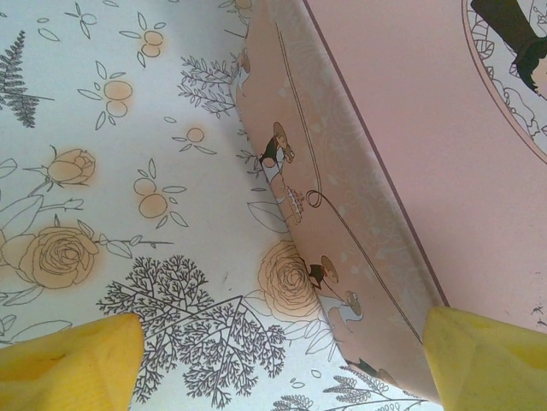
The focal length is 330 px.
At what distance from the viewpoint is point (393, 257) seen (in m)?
0.107

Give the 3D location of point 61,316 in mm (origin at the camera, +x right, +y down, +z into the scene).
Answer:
(-88, 45, 135)

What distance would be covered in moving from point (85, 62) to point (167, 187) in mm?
74

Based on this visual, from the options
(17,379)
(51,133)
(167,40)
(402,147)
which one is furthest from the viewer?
(167,40)

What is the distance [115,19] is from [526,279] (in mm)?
216

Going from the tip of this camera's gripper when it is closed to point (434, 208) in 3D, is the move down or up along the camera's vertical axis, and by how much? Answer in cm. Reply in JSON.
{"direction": "up", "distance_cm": 3.4}

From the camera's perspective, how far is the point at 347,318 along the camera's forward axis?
0.485 feet

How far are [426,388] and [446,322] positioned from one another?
4.7 cm

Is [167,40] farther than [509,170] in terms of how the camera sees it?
Yes

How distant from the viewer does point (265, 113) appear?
15.8 cm

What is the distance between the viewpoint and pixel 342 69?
109 millimetres

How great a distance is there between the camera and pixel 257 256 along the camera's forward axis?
0.544ft

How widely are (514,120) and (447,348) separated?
9.1cm

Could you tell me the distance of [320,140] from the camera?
0.125m

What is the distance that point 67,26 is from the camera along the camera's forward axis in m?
0.164

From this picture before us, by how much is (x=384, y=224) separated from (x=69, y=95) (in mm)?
154

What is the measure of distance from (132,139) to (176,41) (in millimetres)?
63

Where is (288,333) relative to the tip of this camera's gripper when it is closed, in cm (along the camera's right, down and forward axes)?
(0.4, 2.7, 6.7)

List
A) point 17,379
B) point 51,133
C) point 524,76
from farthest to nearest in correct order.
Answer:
point 51,133 > point 524,76 > point 17,379

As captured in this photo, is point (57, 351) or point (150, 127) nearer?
point (57, 351)

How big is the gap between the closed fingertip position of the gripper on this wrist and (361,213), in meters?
0.047

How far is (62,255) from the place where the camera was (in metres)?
0.140

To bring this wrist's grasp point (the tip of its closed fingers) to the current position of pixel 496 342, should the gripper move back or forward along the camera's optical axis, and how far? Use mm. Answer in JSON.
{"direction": "back", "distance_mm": 24}

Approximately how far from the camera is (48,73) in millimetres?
156

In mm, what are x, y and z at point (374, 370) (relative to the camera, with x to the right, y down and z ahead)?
(42, 70, 142)

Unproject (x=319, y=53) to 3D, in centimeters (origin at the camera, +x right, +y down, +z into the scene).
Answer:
(1.4, -5.1, 11.1)

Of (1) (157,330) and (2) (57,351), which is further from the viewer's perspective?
(1) (157,330)
